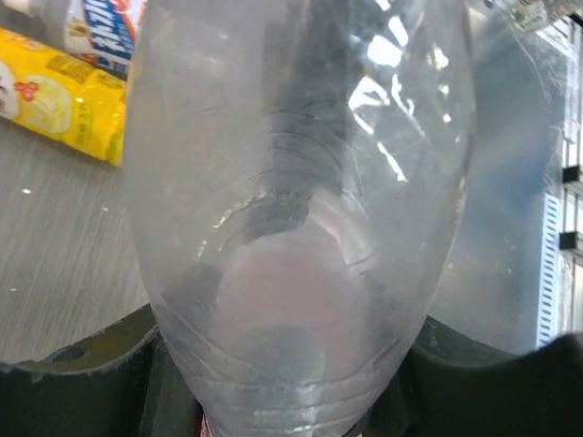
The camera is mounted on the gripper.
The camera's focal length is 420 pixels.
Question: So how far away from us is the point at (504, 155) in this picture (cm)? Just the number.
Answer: 63.4

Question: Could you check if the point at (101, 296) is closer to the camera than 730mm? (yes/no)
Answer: Yes.

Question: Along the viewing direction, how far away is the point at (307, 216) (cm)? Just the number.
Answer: 7.1

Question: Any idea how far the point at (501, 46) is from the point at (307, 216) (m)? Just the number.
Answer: 0.744

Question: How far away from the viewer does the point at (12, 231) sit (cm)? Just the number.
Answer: 33.5

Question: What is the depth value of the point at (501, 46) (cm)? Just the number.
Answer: 67.5

